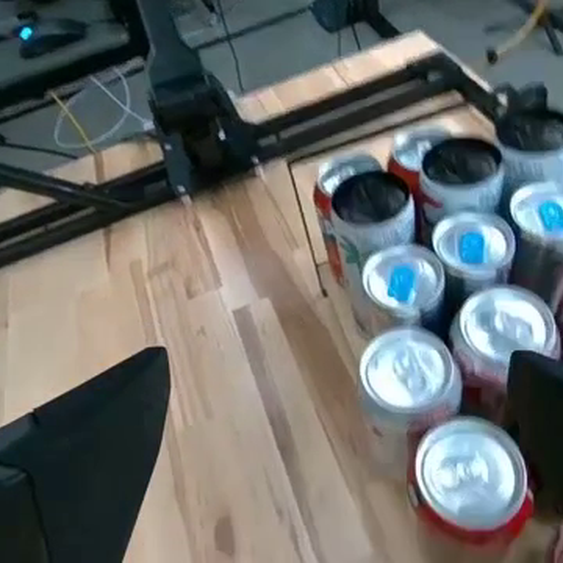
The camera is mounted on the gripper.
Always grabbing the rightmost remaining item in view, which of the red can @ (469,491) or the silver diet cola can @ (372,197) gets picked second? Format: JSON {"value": "the silver diet cola can"}
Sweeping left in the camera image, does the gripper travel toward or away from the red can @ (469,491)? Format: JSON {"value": "away from"}
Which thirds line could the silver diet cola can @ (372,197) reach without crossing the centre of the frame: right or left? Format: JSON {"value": "right"}
